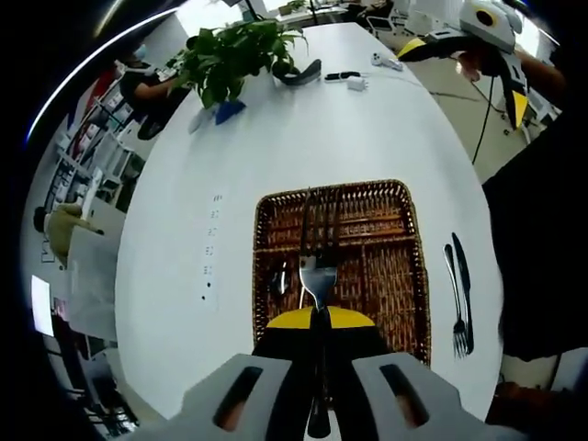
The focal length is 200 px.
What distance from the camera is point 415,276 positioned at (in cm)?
26.4

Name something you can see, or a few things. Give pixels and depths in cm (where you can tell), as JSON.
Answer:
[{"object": "spoon", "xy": [282, 280], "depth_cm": 31.0}, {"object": "knife", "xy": [463, 280], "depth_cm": 25.0}, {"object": "white table", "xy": [303, 138], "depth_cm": 42.3}, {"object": "brown wicker tray", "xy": [259, 241], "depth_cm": 31.1}, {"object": "silver utensil", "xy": [318, 274], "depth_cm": 11.8}, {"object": "potted plant", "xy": [230, 54]}]

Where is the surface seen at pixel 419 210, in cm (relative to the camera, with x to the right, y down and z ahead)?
(19.2, -2.7, 31.0)

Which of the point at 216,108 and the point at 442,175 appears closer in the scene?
the point at 442,175

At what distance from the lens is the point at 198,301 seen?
33.8 cm

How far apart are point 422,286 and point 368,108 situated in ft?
1.413

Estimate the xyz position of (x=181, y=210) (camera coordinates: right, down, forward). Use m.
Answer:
(-0.354, -0.042, 0.439)

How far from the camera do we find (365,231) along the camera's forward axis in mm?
312

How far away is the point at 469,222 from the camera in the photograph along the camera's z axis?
0.914 ft

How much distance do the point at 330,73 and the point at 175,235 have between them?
2.335 feet

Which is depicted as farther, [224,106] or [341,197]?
[224,106]

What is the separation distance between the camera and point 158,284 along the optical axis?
0.378m

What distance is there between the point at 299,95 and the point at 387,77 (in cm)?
30.3

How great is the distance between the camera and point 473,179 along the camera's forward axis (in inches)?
11.85

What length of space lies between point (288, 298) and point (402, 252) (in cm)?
20.1

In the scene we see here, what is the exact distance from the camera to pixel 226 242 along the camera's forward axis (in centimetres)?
37.1

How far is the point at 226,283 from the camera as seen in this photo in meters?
0.340
